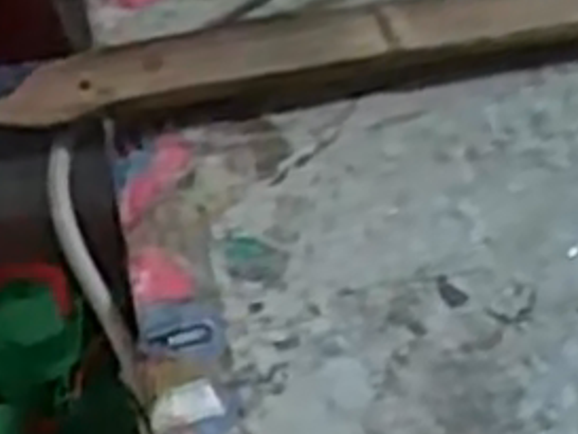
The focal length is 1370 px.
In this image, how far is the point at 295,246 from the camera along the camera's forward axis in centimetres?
42.3

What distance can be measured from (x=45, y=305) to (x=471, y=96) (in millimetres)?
531

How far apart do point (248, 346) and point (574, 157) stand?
0.407 feet

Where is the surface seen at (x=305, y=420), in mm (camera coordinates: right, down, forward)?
(5, 57, 386)

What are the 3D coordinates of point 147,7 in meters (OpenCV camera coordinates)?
(-0.050, -0.074, 0.491)

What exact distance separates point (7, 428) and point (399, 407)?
0.440m

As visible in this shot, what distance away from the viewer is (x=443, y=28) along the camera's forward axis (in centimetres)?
45.8

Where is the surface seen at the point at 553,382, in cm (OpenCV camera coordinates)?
(7.5, 4.7, 38.2)

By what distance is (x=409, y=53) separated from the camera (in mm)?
458

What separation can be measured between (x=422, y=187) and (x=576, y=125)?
57 mm

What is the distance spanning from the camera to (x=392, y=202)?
433 millimetres

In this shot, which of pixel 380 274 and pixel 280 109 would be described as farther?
pixel 280 109

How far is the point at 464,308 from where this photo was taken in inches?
15.93

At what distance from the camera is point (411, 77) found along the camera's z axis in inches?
18.03

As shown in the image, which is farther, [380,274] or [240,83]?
[240,83]

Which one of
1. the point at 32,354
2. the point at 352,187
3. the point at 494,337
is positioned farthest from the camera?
the point at 32,354

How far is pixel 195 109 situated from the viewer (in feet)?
1.502

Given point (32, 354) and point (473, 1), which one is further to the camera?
point (32, 354)

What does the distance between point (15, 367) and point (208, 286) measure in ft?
1.737

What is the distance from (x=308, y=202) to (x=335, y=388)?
0.069m

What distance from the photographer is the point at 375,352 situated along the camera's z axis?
39.8 centimetres

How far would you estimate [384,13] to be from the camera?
461mm

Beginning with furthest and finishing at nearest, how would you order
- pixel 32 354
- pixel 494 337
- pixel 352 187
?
pixel 32 354, pixel 352 187, pixel 494 337
